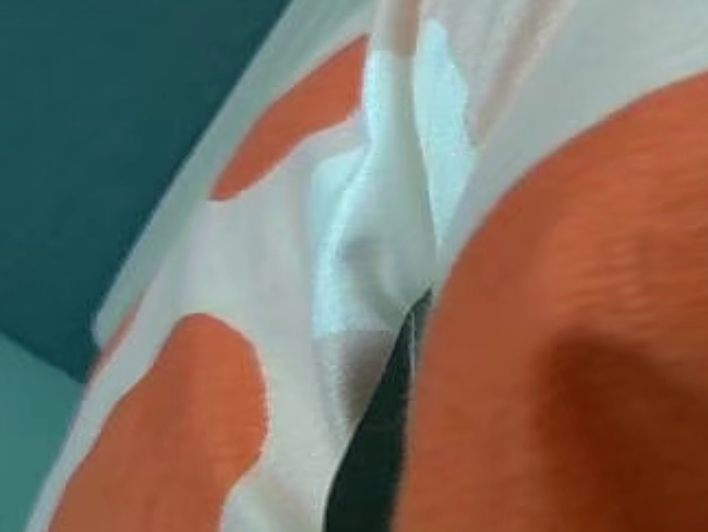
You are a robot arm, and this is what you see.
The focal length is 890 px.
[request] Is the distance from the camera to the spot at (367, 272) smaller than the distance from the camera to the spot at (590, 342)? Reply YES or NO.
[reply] NO
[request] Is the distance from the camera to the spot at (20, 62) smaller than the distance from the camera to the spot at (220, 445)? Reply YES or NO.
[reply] NO
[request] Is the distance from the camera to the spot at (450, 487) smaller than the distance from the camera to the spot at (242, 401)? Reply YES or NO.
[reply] YES
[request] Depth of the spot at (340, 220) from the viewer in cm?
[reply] ~10.6 centimetres
